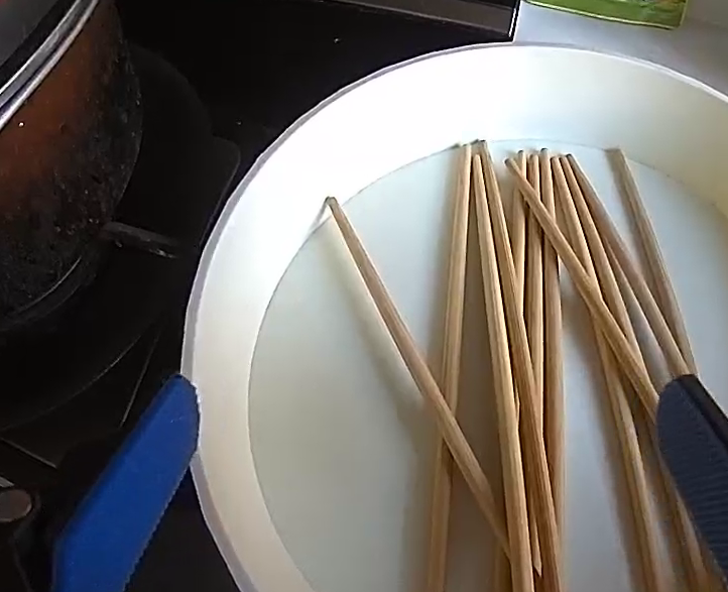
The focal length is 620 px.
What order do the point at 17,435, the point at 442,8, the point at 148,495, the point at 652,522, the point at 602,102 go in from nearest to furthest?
the point at 148,495 → the point at 652,522 → the point at 17,435 → the point at 602,102 → the point at 442,8

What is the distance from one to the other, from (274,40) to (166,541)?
0.307 metres

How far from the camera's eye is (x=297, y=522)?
0.222m

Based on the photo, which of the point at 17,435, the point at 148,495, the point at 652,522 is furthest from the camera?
the point at 17,435

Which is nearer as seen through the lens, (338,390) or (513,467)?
(513,467)

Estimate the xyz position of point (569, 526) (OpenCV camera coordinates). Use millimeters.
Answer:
(76, 92, 219)

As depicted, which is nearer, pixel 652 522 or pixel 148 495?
pixel 148 495

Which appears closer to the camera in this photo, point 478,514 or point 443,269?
point 478,514

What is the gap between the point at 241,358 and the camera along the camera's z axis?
0.783 ft

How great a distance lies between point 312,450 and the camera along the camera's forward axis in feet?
0.770

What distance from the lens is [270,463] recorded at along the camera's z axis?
23.2 cm

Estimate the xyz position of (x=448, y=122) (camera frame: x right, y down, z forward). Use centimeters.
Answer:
(4.0, -8.3, 28.6)

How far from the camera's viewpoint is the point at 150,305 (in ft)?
0.871

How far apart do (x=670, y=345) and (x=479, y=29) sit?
25.2cm

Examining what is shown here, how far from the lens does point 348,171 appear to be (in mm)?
276

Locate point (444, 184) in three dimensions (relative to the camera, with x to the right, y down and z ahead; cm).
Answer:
(3.8, -5.3, 29.1)

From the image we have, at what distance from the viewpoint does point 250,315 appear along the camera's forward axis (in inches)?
9.70

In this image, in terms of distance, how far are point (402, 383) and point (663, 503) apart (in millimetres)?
119

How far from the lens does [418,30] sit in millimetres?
385

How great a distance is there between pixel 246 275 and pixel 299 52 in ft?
0.661

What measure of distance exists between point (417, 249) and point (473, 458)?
97mm

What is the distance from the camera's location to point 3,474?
24.7 centimetres

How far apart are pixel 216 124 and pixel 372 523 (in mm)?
237
